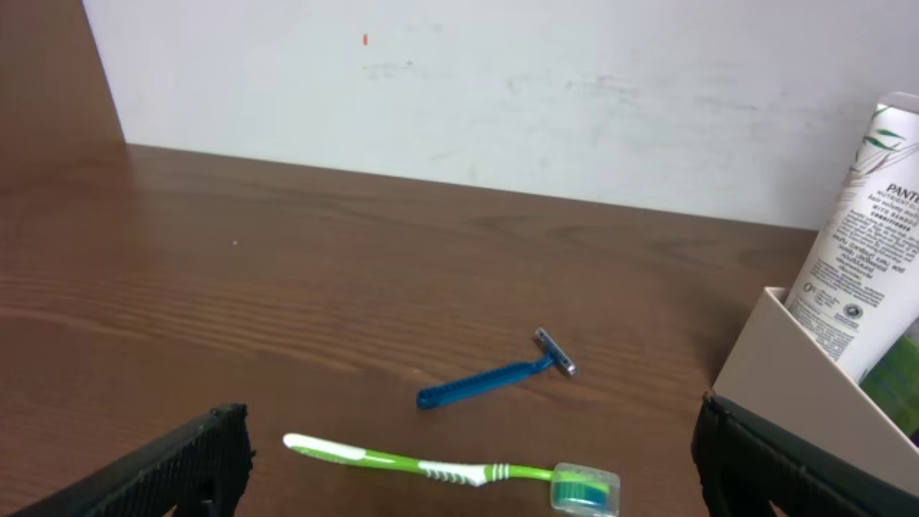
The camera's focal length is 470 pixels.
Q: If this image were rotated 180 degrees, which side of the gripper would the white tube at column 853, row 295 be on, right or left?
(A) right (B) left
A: (B)
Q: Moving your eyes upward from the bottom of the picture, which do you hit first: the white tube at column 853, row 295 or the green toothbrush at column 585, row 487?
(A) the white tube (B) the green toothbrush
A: (B)
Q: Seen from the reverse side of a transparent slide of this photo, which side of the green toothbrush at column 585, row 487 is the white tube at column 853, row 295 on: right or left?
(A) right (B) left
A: (B)
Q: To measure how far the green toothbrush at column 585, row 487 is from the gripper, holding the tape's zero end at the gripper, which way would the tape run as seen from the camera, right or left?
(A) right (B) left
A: (A)
